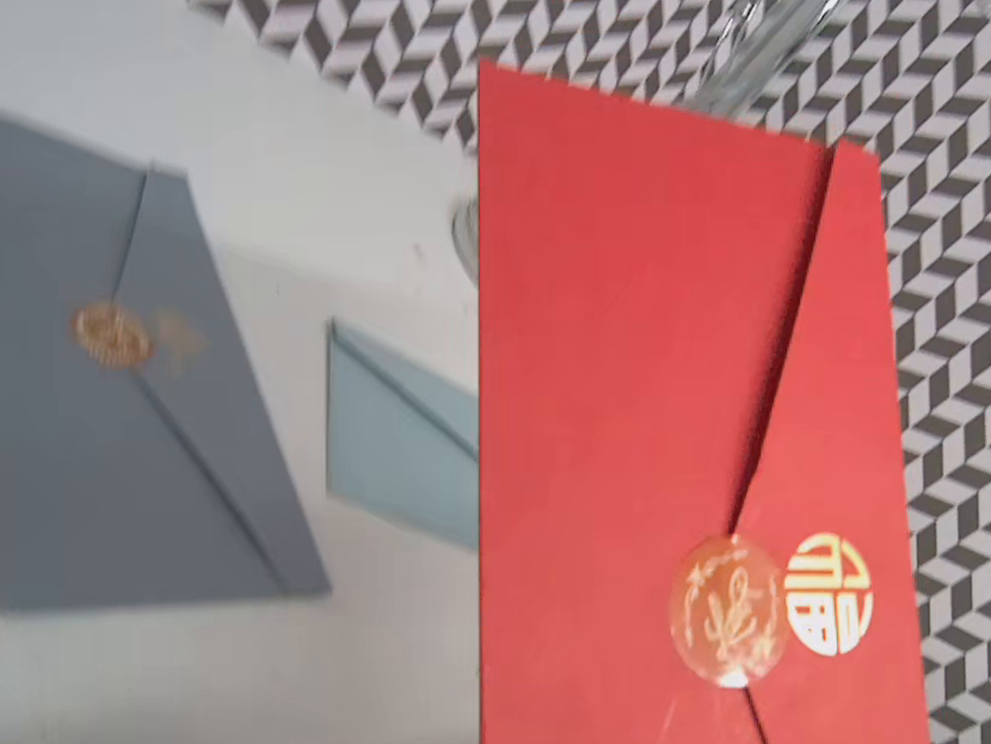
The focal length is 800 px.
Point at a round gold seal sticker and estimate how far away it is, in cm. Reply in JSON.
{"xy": [728, 620], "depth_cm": 17.3}
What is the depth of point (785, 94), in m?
0.78
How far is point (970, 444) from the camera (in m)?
0.66
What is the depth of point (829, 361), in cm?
19.0
